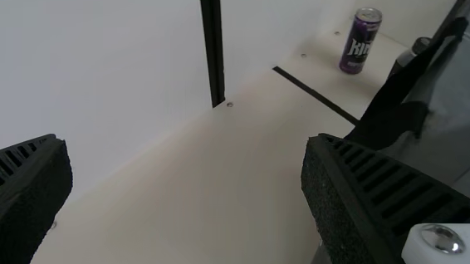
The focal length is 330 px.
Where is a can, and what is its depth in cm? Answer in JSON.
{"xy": [367, 21], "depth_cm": 67.6}
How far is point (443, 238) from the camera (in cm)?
6.3
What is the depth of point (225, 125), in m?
0.716
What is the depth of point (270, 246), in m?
0.552
